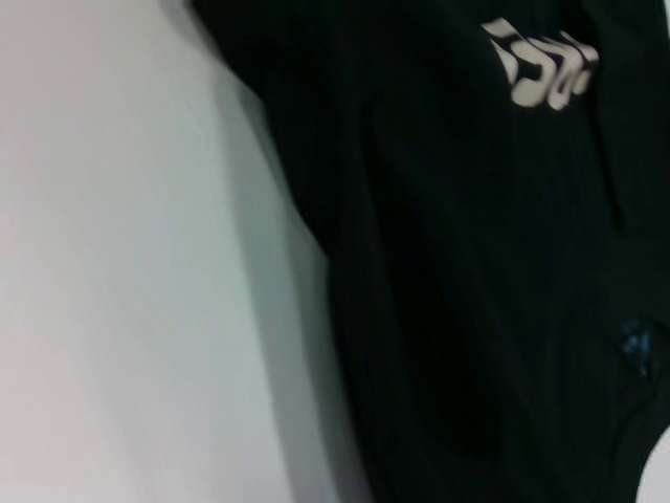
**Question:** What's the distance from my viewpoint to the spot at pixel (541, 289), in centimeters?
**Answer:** 30.3cm

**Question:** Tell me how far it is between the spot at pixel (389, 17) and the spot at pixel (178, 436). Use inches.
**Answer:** 7.0in

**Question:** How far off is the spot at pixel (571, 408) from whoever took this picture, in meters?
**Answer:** 0.291m

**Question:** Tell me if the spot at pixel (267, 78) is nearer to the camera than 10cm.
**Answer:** No

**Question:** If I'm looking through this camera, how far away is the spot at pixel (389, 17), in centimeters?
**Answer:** 25.4cm

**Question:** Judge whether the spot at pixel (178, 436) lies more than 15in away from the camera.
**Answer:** No

